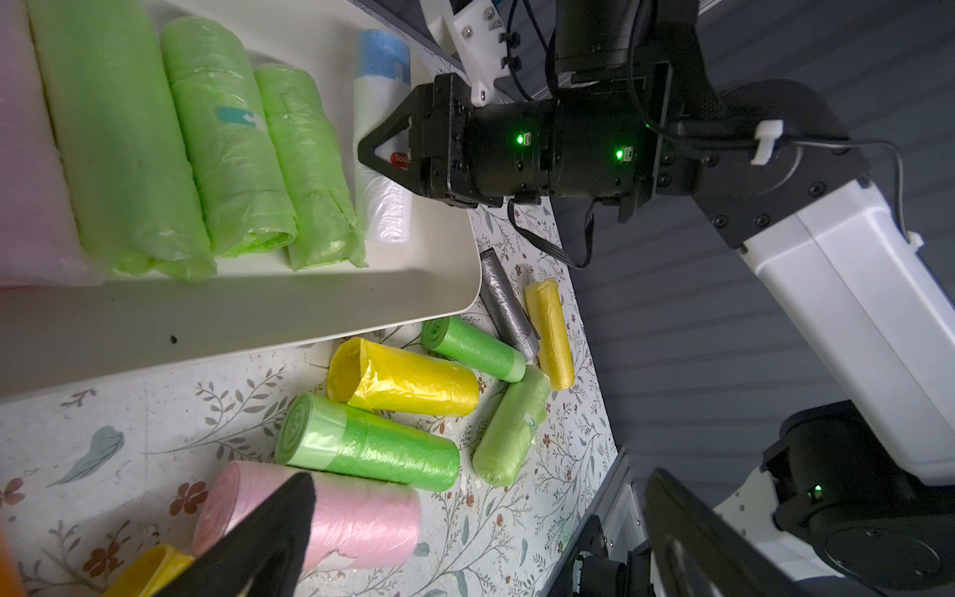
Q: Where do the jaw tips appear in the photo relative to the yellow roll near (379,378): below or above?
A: Below.
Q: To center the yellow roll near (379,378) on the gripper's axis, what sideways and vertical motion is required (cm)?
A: 7.2 cm left and 7.5 cm down.
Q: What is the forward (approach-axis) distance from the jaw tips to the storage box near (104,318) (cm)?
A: 9.3 cm.
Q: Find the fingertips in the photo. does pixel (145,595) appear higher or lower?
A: Lower.
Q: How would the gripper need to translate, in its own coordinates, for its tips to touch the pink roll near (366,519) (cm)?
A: 7.2 cm left, 13.1 cm down and 7.2 cm forward.
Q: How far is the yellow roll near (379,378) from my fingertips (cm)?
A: 17.1 cm.
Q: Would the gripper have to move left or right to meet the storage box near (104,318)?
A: Left.
